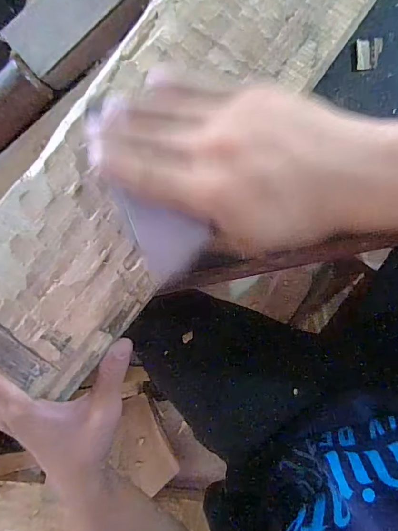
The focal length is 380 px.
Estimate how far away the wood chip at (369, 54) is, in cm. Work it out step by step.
Edges: (366, 39), (366, 71)
Real size ~ 2.2 cm
Apparent size = 71 - 39 = 32 px
Distance = focal length * real size / apparent size = 380 * 2.2 / 32 = 26.1 cm
